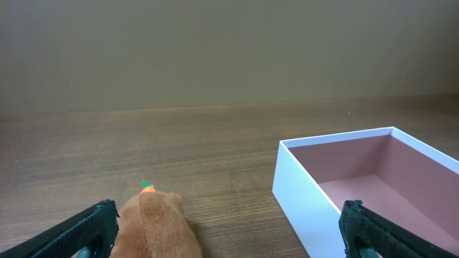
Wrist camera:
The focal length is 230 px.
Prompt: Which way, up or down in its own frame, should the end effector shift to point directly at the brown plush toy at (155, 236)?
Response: down

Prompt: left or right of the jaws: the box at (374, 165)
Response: right

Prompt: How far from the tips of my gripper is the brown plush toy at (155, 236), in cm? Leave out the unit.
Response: 12.5

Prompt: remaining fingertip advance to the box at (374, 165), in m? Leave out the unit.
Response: 0.239

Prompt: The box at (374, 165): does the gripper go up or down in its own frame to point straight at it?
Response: down

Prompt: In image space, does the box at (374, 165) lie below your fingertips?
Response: no

